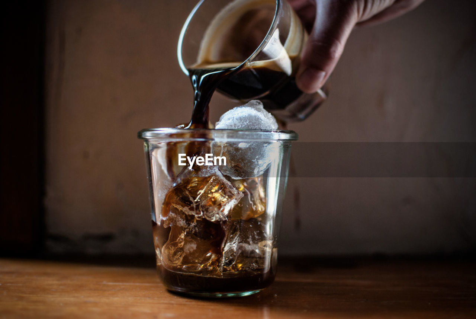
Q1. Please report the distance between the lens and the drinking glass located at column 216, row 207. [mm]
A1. 348

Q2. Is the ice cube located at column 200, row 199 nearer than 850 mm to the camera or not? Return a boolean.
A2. True

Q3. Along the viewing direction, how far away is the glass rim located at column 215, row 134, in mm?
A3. 342

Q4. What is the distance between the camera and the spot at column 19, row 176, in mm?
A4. 470

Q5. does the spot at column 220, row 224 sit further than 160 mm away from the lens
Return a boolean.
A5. True

